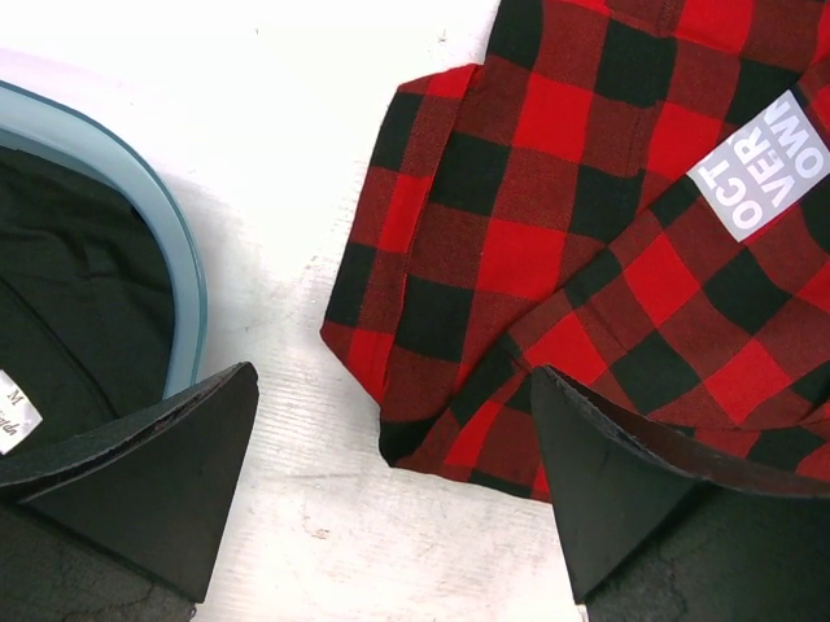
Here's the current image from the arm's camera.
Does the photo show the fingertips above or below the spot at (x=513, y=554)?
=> Above
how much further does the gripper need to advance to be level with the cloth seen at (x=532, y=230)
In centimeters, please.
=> 12.2 centimeters
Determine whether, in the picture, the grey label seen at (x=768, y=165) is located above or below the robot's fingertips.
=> Above
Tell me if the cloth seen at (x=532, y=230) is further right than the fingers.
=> Yes
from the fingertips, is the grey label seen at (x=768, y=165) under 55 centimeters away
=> Yes
